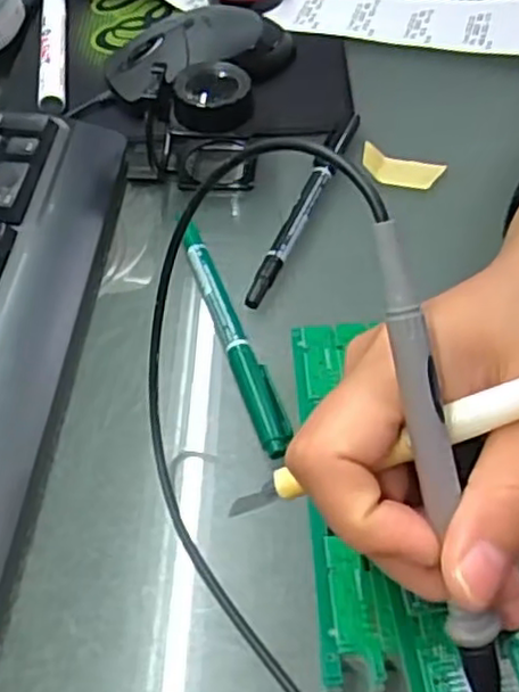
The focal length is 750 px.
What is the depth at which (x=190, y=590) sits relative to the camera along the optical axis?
26.7 centimetres

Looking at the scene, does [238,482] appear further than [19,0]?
No

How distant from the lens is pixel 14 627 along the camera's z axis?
266 mm

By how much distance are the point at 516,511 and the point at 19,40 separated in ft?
1.371

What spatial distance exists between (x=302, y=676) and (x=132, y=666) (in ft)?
0.183

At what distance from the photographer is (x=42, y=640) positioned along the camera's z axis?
26.2 centimetres

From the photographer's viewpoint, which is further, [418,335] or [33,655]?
[33,655]

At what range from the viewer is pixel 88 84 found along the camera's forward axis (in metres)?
0.448

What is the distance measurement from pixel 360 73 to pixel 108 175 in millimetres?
169

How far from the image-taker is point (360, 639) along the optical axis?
0.237m

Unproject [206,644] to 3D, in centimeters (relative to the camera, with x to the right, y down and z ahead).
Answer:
(-1.7, 9.8, 25.8)

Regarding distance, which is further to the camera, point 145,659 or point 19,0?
point 19,0

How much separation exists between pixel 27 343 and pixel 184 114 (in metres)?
0.131

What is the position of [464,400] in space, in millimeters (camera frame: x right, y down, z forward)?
(56, 14, 206)

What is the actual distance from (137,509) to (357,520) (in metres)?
0.119

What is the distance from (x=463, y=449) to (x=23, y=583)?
0.538 ft

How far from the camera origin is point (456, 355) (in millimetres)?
208

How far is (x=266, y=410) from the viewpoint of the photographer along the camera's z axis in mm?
301

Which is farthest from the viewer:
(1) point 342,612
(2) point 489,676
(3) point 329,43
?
(3) point 329,43

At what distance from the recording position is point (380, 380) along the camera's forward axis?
20.1cm

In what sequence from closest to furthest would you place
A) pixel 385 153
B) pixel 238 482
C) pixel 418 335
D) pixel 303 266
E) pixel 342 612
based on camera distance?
pixel 418 335
pixel 342 612
pixel 238 482
pixel 303 266
pixel 385 153

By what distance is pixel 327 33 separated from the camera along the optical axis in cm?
47.3

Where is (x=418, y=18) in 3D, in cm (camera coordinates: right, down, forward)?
(10.2, -21.0, 46.8)
